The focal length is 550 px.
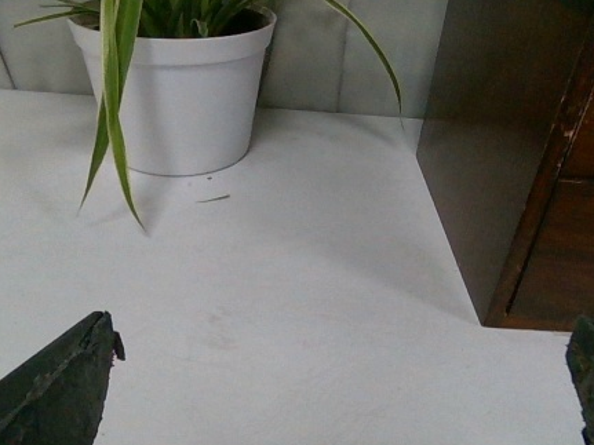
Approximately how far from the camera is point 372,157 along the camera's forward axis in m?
0.576

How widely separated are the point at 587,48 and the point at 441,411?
0.201m

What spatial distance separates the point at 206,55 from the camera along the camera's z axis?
1.438 feet

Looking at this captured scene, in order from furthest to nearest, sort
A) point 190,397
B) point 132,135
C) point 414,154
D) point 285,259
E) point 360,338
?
point 414,154 > point 132,135 > point 285,259 > point 360,338 > point 190,397

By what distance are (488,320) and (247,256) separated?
17.6 centimetres

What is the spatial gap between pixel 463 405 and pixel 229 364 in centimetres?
13.6

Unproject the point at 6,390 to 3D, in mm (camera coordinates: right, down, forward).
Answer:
(-40, 23, 74)

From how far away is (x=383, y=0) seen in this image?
0.576 metres

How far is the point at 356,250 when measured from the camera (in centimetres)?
43.5

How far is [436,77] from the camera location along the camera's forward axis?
526mm

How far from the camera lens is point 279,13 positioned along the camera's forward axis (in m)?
0.584

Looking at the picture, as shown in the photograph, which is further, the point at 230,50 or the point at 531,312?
the point at 230,50

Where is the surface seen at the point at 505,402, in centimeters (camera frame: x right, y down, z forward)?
(11.9, 10.3, 31.3)

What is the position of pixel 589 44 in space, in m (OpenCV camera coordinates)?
(0.138, -0.084, 0.263)

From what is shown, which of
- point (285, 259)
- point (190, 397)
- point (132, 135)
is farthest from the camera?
point (132, 135)

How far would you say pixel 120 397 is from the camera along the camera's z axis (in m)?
0.300

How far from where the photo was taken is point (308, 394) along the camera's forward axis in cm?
31.0

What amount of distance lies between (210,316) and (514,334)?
20.0 centimetres

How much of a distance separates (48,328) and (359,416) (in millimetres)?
199

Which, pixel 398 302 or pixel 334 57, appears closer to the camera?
pixel 398 302

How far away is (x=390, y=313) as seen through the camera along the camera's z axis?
373 millimetres

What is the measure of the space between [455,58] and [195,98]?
22.3 cm

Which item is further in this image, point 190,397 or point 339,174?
point 339,174
